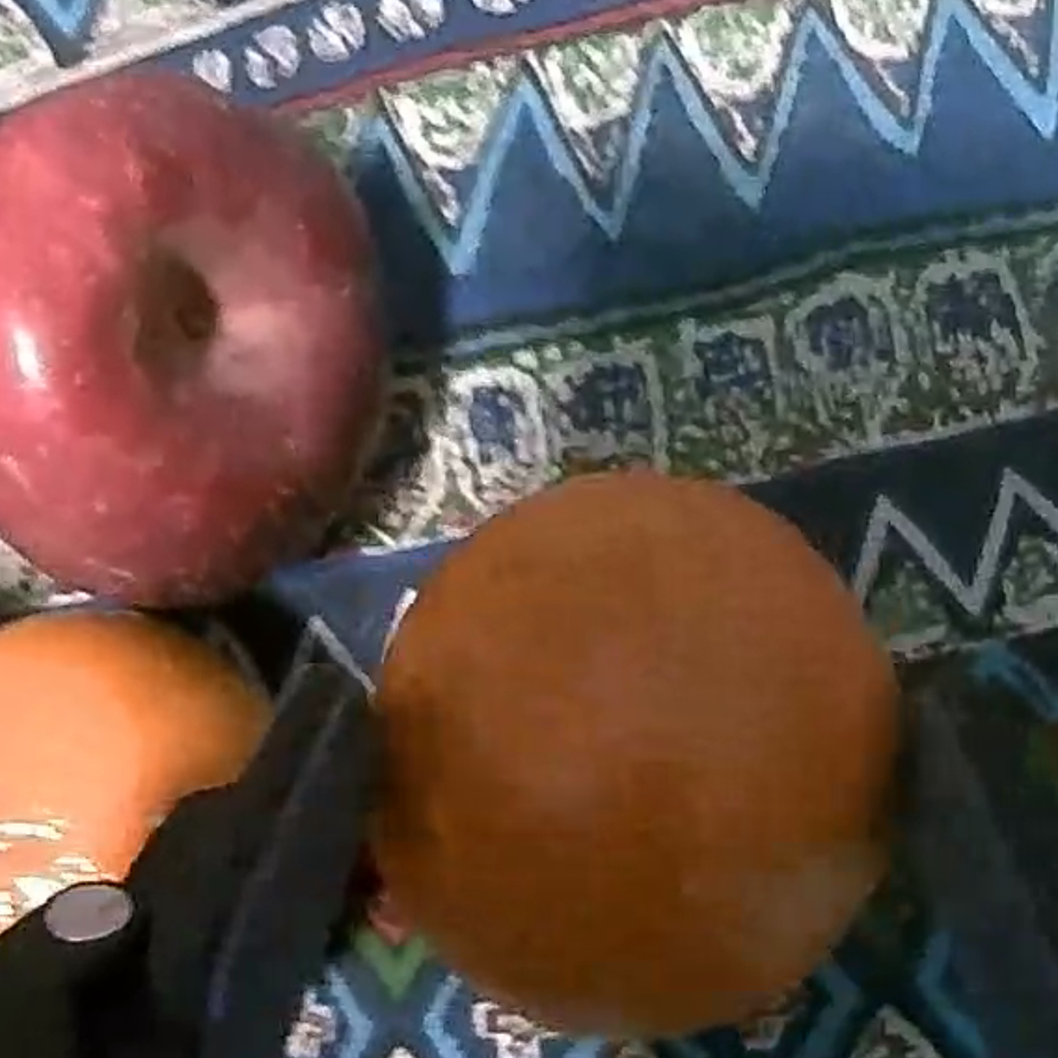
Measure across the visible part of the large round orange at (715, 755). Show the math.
Actual size ≈ 4.6 cm
Opposite edges: (383, 750), (896, 758)
Size in the image = √((896 − 383)² + (758 − 750)²) = 513 px
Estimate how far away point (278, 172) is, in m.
0.142
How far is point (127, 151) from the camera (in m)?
0.127
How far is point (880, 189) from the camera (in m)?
0.167
